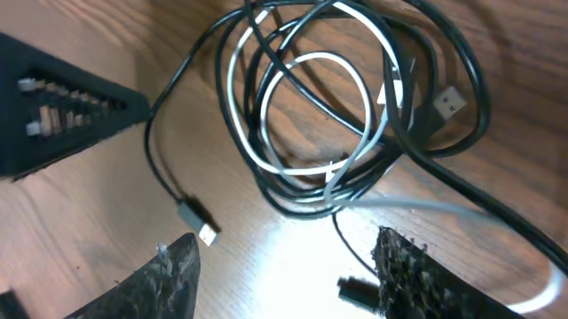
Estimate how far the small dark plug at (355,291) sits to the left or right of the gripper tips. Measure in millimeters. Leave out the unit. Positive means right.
44
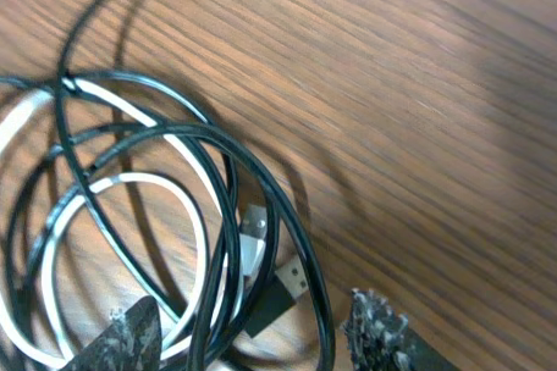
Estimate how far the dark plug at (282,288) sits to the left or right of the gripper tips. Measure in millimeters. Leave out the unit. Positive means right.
13
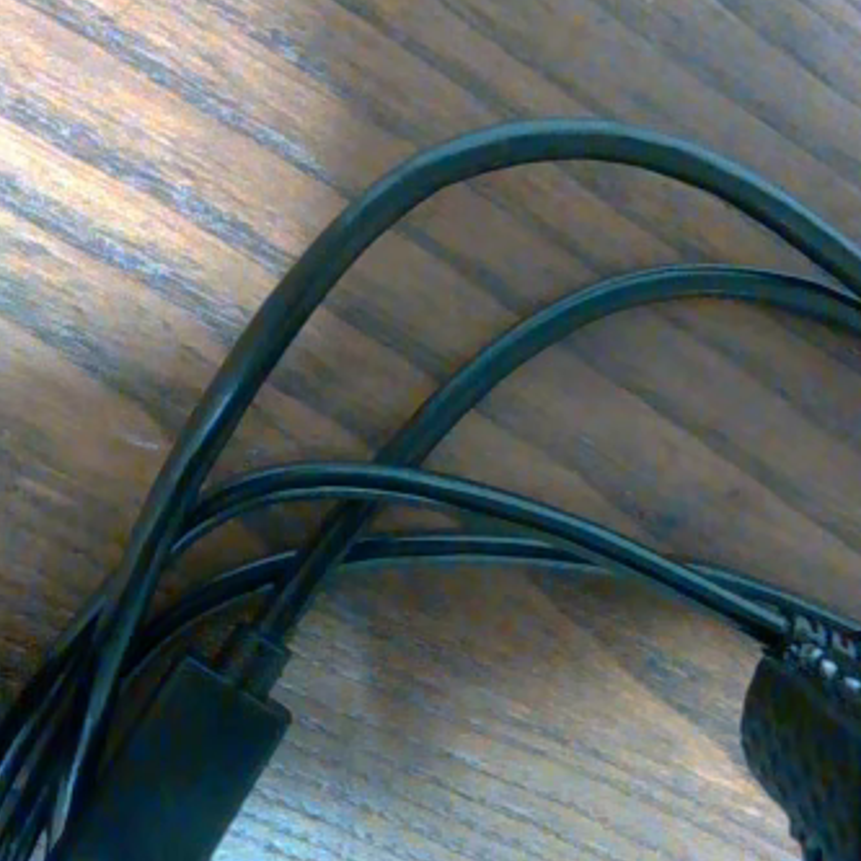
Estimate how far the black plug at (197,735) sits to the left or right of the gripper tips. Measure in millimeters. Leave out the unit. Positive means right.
-19
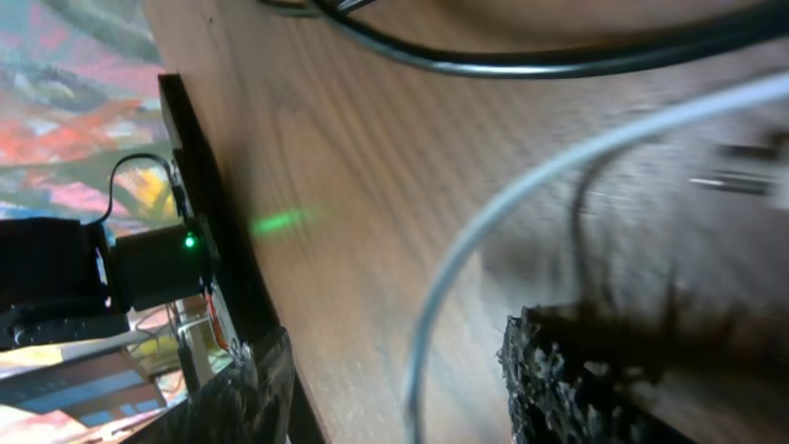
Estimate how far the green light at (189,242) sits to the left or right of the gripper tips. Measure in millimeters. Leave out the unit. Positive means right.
-165
